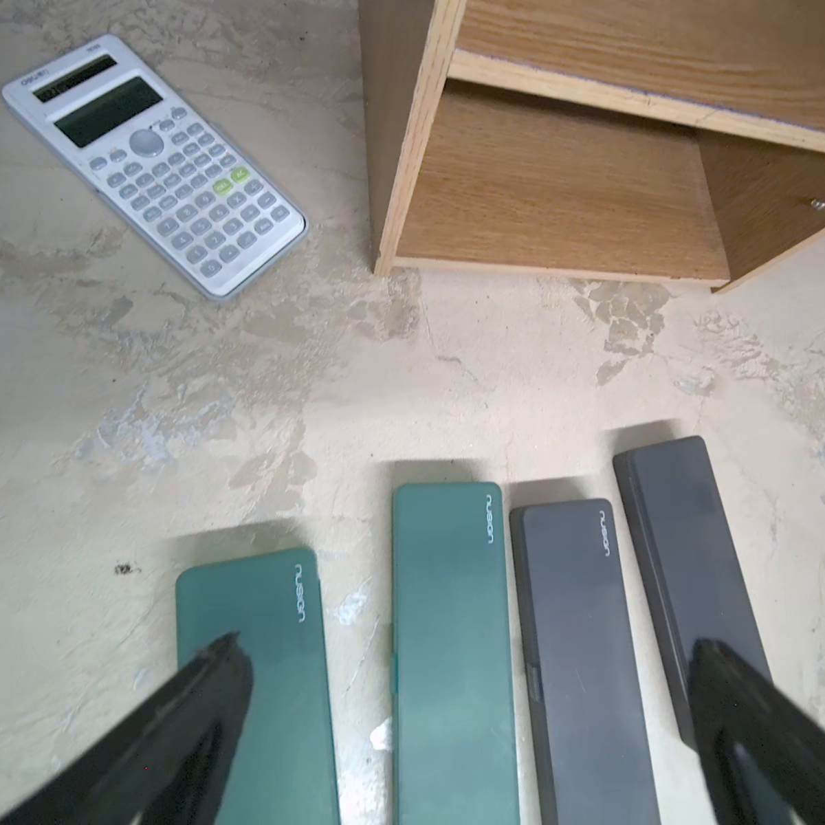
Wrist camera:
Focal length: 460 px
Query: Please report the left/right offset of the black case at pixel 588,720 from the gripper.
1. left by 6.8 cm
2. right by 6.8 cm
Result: 2.
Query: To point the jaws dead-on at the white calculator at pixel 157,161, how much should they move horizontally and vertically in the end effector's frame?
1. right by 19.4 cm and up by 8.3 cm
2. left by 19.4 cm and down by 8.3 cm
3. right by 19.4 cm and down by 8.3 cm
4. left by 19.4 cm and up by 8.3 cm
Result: 4.
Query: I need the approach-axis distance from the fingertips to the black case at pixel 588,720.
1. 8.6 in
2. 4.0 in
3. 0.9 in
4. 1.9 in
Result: 2.
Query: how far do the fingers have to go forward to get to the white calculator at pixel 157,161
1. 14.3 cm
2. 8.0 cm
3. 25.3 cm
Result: 3.
